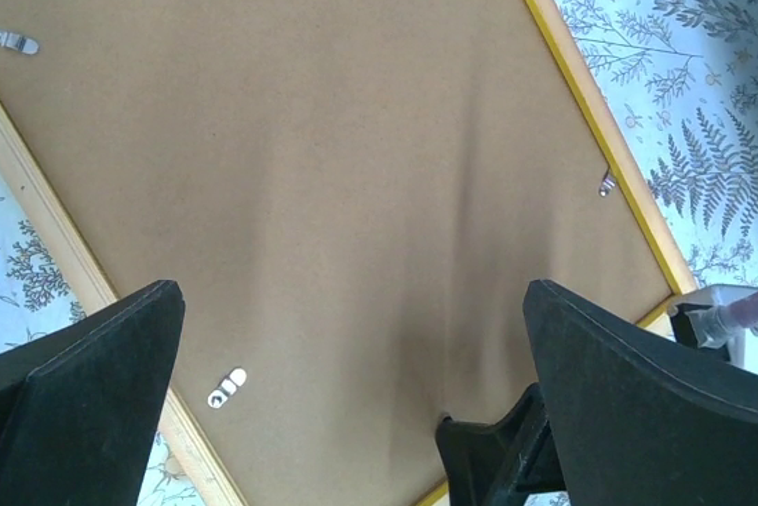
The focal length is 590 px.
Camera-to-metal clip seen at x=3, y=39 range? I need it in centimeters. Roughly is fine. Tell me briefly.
About 30 centimetres from the camera.
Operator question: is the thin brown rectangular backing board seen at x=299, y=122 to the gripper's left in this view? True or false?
True
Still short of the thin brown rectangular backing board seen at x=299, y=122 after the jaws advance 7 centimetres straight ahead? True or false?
True
